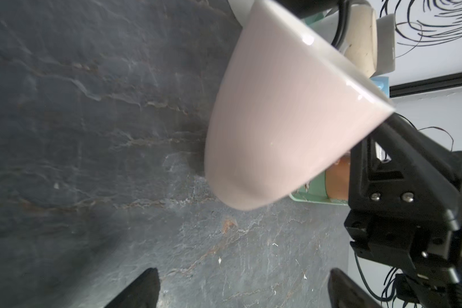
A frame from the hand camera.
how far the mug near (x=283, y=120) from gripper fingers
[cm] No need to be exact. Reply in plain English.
Right now, the mug near (x=283, y=120) is 7 cm from the gripper tips.

